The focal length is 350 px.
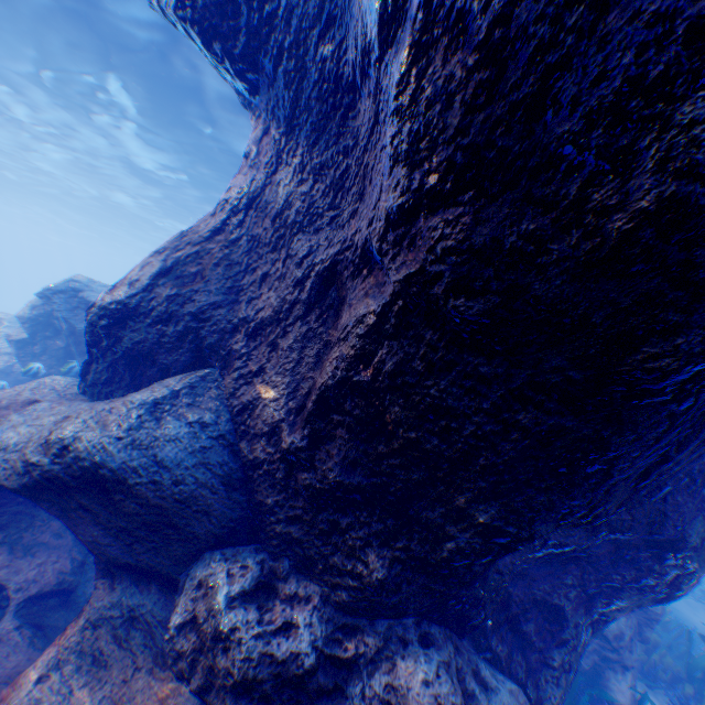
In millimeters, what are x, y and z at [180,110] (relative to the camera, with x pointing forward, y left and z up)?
(13797, 6748, 9464)

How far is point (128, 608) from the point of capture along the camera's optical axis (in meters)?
3.73

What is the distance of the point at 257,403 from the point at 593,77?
348cm

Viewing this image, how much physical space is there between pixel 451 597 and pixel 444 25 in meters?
3.94

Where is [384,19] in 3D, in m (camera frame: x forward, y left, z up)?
(2.28, -0.21, 2.15)

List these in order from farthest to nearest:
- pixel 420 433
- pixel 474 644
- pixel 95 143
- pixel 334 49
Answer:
pixel 95 143, pixel 474 644, pixel 334 49, pixel 420 433

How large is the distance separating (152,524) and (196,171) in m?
20.4

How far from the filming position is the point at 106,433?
11.6ft

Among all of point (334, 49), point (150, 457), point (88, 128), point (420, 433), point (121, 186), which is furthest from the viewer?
point (121, 186)

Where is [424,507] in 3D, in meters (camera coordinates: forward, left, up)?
(2.70, -0.55, -1.19)

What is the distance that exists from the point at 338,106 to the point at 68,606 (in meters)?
7.37

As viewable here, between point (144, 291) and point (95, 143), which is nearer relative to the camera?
point (144, 291)

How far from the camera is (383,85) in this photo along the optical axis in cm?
246

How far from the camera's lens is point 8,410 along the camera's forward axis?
4.85 meters

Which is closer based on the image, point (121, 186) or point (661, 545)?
point (661, 545)

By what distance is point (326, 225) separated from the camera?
349cm

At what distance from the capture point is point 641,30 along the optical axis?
125cm

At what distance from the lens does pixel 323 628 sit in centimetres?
298

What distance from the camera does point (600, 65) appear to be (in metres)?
1.35

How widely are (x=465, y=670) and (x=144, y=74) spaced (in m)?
17.4

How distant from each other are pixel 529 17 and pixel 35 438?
5328 millimetres

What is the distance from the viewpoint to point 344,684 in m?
2.85

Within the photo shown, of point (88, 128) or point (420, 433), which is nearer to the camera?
point (420, 433)
